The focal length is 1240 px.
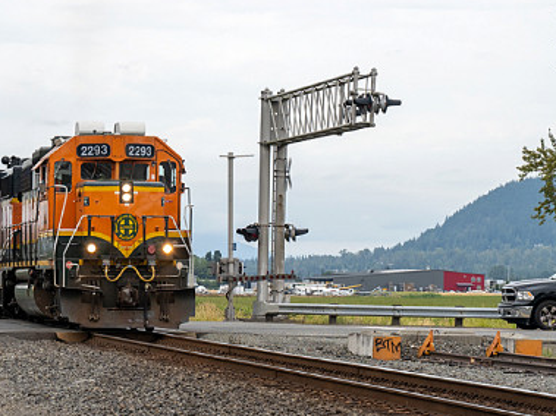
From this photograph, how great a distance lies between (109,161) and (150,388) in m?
9.73

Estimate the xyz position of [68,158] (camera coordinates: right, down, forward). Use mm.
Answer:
(-4010, -944, 23427)

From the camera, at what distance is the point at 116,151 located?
2380cm

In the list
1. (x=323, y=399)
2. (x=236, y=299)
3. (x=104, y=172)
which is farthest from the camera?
(x=236, y=299)

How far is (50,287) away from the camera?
2399cm

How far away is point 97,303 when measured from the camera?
22891 millimetres

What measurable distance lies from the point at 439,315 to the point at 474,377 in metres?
17.9

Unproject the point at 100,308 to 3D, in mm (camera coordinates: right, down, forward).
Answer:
(-3324, 1884, 22941)

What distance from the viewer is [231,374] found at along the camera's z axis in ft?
52.6

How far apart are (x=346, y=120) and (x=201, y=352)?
1334 cm

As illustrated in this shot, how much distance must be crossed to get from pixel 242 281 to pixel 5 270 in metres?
9.40

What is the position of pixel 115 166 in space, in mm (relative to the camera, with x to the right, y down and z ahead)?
(-3154, -811, 23804)

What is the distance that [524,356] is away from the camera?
72.1 feet

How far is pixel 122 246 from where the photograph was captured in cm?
2309

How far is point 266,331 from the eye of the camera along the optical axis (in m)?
29.4

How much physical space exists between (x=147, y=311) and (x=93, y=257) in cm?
157

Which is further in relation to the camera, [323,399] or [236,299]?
[236,299]

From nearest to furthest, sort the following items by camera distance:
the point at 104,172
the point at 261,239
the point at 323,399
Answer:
the point at 323,399, the point at 104,172, the point at 261,239

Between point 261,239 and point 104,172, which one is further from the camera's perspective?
point 261,239

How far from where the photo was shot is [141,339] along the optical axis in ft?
76.2

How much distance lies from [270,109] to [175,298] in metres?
14.0

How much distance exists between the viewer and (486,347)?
2522cm
